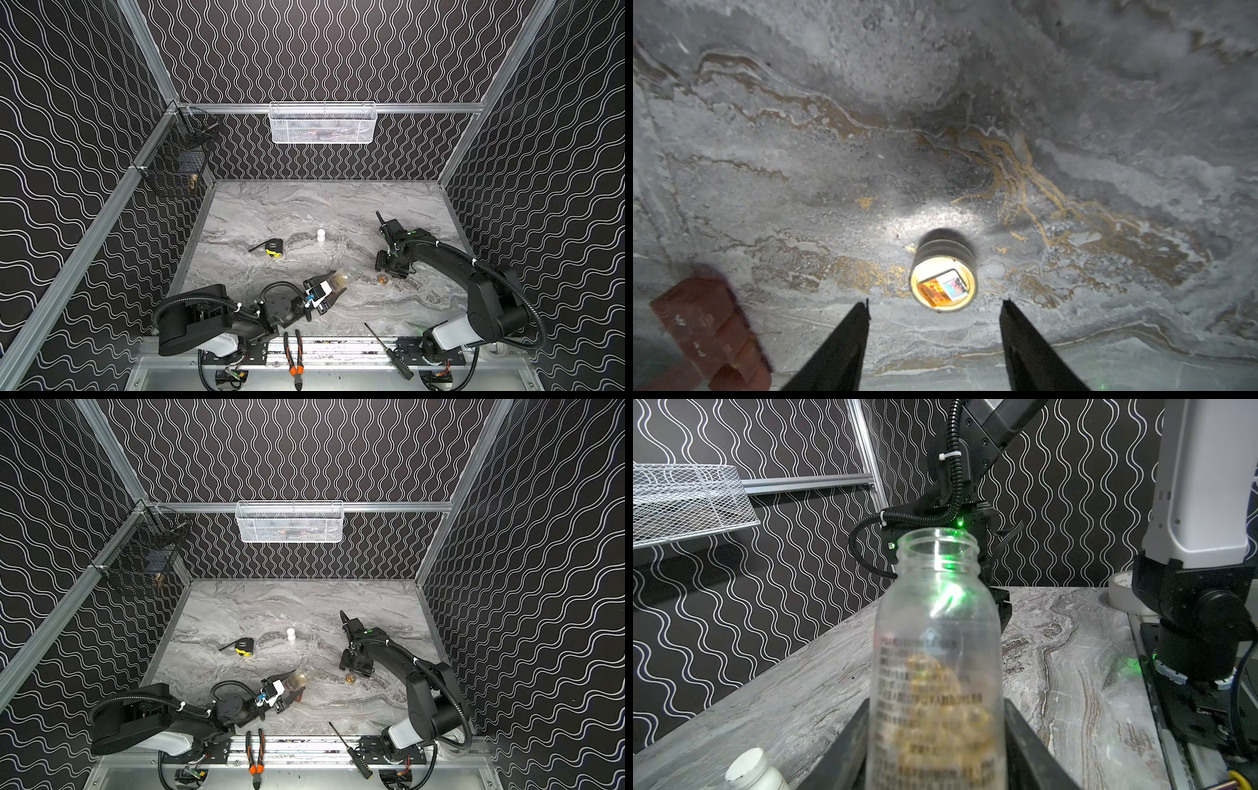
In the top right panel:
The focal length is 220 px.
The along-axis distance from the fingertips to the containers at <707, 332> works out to 3.3 centimeters.
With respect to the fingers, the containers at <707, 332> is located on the left.
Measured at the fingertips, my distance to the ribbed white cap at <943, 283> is 2.8 centimeters.
